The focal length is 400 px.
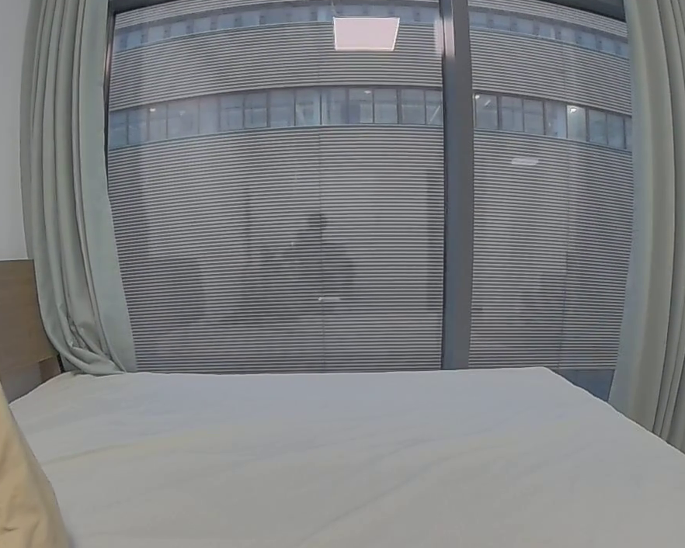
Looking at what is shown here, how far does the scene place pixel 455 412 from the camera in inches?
38.24

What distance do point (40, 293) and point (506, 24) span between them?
2.060m

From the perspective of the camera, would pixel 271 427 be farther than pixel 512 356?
No

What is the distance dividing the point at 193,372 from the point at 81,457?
0.767 meters

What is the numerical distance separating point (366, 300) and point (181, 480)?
106.4cm

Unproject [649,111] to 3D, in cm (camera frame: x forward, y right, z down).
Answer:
(129.6, 113.0, -67.9)

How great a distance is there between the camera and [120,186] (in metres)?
1.572

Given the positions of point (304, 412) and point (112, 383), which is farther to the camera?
point (112, 383)

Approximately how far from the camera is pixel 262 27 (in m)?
1.565

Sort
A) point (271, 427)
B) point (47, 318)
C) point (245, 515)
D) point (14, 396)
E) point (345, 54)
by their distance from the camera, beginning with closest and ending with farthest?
point (245, 515) → point (271, 427) → point (14, 396) → point (47, 318) → point (345, 54)

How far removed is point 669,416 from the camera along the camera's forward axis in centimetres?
126.0

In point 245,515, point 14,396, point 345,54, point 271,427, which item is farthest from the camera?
point 345,54

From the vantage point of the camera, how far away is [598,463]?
2.141 feet

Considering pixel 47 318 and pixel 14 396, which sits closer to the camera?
pixel 14 396

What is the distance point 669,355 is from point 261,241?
5.444 feet

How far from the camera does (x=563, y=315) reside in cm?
148.3

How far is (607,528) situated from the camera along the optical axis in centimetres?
44.9

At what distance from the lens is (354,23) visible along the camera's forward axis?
1569mm

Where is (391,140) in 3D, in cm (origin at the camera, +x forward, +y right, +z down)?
(158.5, 18.3, -52.1)

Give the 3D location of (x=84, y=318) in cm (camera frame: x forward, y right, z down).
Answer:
(138.6, -97.7, 12.7)

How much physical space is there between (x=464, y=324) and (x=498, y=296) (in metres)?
0.182

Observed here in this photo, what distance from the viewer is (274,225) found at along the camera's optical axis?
1592mm

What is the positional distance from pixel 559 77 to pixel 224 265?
1531 mm
